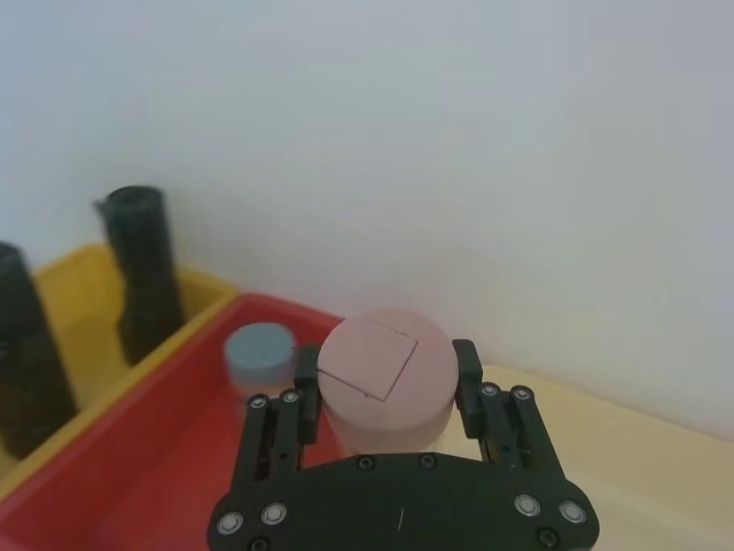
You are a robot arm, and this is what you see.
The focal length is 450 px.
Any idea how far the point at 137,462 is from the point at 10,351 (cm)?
10.8 cm
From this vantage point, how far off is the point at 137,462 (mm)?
Its depth is about 310 mm.
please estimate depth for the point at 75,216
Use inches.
About 18.8 in from the camera.
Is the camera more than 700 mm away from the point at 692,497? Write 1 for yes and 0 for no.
0
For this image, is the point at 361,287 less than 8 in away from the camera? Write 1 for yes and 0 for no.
0
